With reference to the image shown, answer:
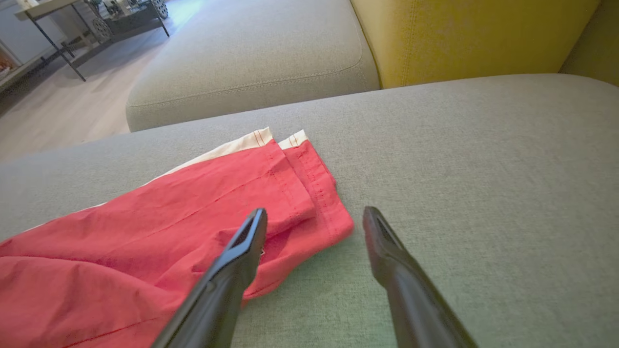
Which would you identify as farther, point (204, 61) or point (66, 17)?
point (66, 17)

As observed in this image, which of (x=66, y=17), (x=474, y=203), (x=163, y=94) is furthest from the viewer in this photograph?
(x=66, y=17)

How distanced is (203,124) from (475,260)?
325 millimetres

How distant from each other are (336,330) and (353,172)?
0.125 m

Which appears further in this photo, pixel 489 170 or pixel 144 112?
pixel 144 112

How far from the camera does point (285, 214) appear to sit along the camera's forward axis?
0.574ft

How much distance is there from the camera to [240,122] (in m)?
0.308

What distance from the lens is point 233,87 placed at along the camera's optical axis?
0.480 metres

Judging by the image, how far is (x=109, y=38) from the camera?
220.6cm

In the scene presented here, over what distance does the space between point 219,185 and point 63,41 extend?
3.116 metres

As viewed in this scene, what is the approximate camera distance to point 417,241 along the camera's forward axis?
164 millimetres

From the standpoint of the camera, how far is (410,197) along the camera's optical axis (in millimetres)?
188

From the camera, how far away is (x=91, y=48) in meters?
2.203

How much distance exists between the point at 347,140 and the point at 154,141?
0.252 metres

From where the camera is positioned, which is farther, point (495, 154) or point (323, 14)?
point (323, 14)

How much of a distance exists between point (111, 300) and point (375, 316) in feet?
0.565

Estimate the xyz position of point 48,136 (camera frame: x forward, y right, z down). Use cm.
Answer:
(130.9, -146.1, -21.1)

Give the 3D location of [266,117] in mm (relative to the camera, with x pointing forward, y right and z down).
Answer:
(304, -53, -69)

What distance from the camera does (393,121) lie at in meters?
0.254

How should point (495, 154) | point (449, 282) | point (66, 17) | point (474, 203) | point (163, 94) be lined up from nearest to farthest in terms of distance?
point (449, 282) → point (474, 203) → point (495, 154) → point (163, 94) → point (66, 17)

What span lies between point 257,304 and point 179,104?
47.0cm

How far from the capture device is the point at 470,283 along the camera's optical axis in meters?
0.142

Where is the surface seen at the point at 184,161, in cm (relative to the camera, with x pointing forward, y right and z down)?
(27.3, -14.1, -1.3)
